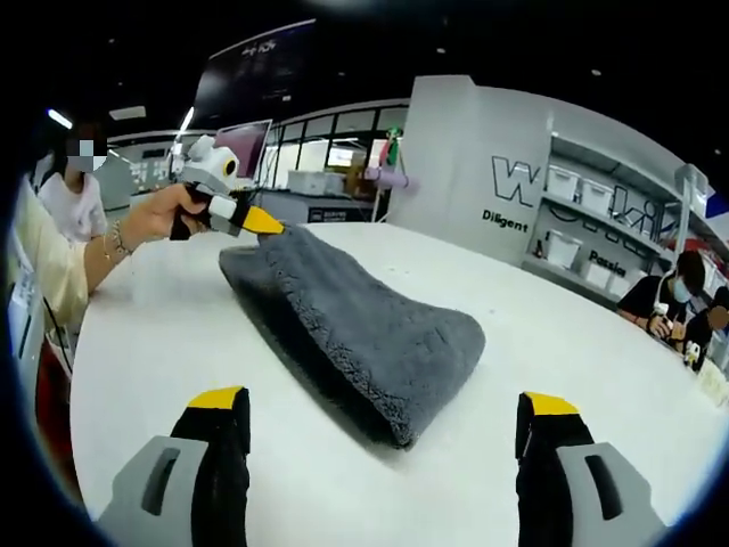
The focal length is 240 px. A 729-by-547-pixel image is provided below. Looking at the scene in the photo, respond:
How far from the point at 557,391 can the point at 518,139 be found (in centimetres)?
271.2

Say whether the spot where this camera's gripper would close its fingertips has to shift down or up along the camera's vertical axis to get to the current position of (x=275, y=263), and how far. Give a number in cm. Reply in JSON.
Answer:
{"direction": "up", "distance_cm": 7.6}

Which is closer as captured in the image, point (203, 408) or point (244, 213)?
point (203, 408)

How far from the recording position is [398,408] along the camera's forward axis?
147 mm

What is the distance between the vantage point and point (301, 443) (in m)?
0.139

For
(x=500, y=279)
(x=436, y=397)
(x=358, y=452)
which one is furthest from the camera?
(x=500, y=279)

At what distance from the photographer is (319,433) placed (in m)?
0.152

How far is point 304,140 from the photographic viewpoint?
14.165ft

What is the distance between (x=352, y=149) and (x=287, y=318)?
4.214 meters

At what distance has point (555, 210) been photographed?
1888mm

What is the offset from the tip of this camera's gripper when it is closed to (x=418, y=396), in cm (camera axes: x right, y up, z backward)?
(1.8, -2.6, -3.3)

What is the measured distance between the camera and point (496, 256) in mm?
2401

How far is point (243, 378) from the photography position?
180 mm

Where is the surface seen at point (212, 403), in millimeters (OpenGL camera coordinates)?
(-68, -49, -72)

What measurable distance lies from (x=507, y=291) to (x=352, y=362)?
0.521 m

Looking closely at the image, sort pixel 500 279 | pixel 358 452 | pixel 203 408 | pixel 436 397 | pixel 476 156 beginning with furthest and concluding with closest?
pixel 476 156
pixel 500 279
pixel 436 397
pixel 358 452
pixel 203 408

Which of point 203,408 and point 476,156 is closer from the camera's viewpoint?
point 203,408

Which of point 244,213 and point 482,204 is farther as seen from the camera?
point 482,204

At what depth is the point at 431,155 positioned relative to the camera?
2.413 meters

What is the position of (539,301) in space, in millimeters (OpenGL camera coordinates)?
(425, -46, -533)

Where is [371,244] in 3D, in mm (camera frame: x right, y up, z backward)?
(-18, 119, -719)

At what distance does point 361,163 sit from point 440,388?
13.401 feet

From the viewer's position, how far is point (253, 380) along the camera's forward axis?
0.600 ft

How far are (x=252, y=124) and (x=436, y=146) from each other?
2.261m

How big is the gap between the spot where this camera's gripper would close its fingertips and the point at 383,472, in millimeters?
76

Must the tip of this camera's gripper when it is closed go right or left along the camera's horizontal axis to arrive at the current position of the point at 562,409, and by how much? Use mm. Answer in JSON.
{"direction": "right", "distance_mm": 66}

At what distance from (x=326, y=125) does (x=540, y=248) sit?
168.65 inches
